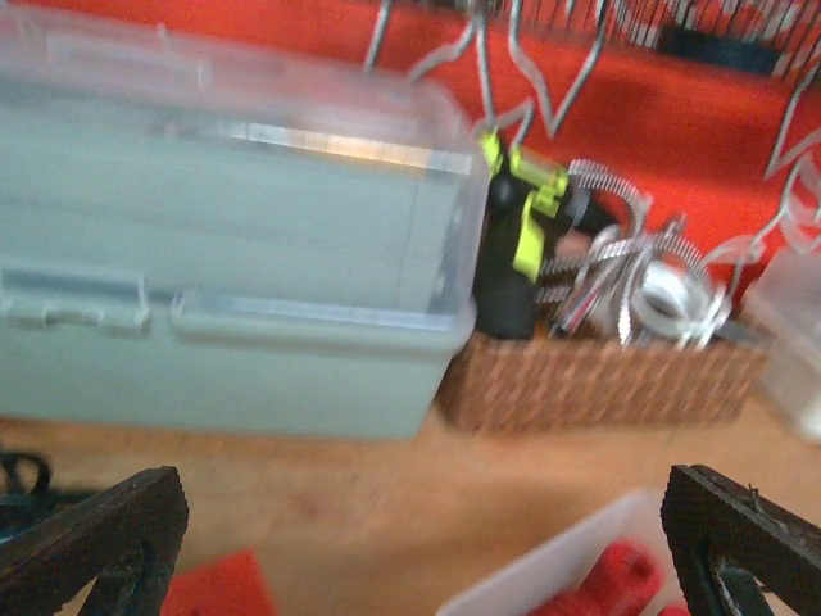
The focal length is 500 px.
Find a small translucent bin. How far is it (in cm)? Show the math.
Location: (785, 300)
Opposite edges: (782, 250), (782, 413)
Span in pixels = 413 − 250 = 163 px
Actual span ≈ 15.9 cm
Distance from the camera = focal length × actual span ÷ span in pixels = 500 × 15.9 ÷ 163 = 48.8 cm
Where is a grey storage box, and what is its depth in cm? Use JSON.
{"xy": [240, 227], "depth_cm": 25.5}
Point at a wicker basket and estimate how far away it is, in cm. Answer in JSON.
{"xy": [545, 384], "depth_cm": 36.1}
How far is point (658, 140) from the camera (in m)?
0.491
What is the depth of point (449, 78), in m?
0.448
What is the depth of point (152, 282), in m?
0.262
